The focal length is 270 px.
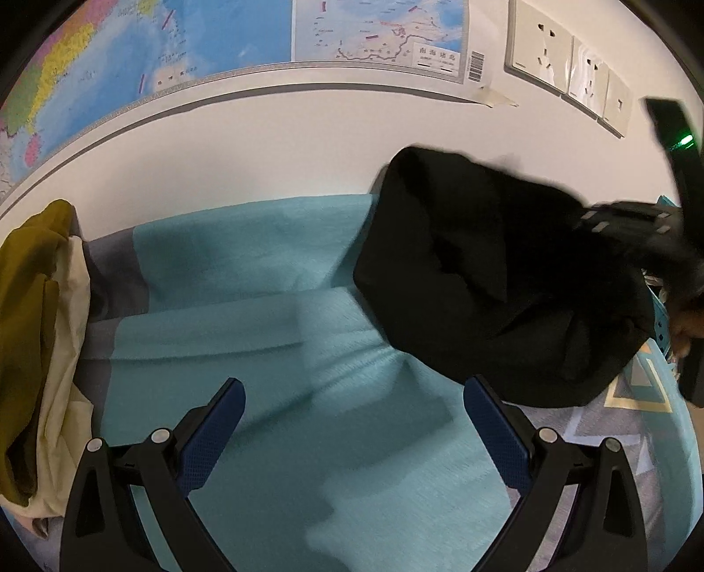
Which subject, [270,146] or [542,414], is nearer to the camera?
[542,414]

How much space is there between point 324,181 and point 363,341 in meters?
0.141

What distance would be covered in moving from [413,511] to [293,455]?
6.9cm

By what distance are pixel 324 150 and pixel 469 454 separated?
0.786 ft

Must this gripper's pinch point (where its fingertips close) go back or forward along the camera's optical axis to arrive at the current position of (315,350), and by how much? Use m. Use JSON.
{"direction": "forward", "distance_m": 0.034}

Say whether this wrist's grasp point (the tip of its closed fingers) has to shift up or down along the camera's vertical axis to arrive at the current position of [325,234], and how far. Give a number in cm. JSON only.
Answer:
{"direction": "up", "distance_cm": 8.9}

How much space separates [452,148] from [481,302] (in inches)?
5.93

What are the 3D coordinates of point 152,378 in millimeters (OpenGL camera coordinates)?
(-147, -58, -151)

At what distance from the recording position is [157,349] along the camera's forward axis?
6.38 inches

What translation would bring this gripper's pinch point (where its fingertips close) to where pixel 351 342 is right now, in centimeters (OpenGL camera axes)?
(-0.2, 0.7, -3.8)

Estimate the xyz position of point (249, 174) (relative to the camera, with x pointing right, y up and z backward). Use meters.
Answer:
(-0.088, 0.104, -0.198)

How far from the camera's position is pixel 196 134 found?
164 millimetres

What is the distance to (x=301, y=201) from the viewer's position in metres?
0.211

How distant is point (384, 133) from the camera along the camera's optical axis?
0.200m

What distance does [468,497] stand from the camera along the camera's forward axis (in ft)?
0.344

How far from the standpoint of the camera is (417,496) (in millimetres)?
107

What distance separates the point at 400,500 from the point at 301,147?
0.250m

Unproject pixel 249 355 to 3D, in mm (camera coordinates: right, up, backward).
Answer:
(-67, -36, -161)

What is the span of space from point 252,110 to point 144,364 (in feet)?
0.703

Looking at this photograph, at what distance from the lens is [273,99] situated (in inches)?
6.38

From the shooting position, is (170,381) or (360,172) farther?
(360,172)

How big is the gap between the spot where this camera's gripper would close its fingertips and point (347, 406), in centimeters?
2.7

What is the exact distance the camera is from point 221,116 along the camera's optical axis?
0.527ft

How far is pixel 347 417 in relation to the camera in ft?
0.449

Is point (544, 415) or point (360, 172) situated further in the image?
point (360, 172)
